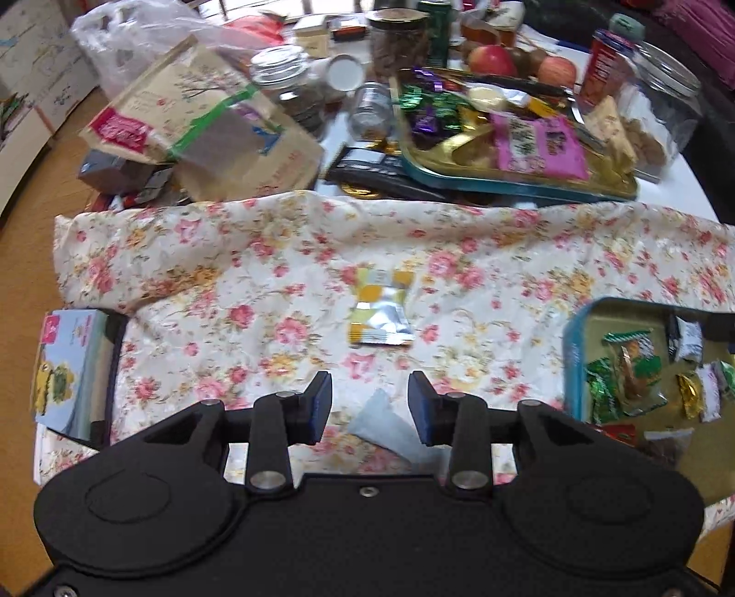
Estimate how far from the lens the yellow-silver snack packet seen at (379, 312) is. Estimated at 0.275 meters.
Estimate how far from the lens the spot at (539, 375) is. Estimated at 0.259 meters.
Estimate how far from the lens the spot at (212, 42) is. Estimated at 0.292 meters.
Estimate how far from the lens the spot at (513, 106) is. Estimated at 0.307 meters.
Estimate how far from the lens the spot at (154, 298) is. Estimated at 0.290 meters.
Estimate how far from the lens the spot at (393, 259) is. Estimated at 0.315 meters.
